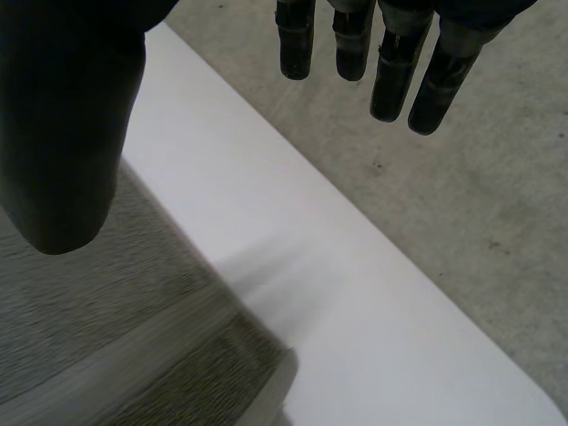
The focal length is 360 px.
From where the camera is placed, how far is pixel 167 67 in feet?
1.947

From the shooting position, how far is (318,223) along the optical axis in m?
0.510

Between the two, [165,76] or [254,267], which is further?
[165,76]

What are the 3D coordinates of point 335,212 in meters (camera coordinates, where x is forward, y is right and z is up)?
(0.553, 0.079, 0.001)

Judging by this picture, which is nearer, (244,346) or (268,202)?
(244,346)

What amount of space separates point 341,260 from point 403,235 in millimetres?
153

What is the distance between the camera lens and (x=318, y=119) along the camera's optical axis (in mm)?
611

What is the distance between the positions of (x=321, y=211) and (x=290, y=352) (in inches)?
9.32

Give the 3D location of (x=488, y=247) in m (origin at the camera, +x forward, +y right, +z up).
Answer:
(0.518, 0.295, -0.049)

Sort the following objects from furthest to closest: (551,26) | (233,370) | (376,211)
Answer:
(376,211), (551,26), (233,370)

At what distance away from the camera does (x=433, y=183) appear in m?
0.537

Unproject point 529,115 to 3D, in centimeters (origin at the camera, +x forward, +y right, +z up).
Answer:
(45.9, 31.5, 12.6)

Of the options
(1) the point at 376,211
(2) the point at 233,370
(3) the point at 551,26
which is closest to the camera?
(2) the point at 233,370

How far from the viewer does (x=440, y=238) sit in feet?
1.804

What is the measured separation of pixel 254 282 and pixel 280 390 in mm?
106

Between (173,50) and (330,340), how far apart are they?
0.572m

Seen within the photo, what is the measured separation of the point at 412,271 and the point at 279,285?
256 mm

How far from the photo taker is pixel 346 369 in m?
0.370

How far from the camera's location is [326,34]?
22.49 inches

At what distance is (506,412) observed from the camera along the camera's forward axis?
17.71 inches

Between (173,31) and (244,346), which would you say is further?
(173,31)

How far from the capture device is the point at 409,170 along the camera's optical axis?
552 millimetres

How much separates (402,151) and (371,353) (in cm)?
30.4
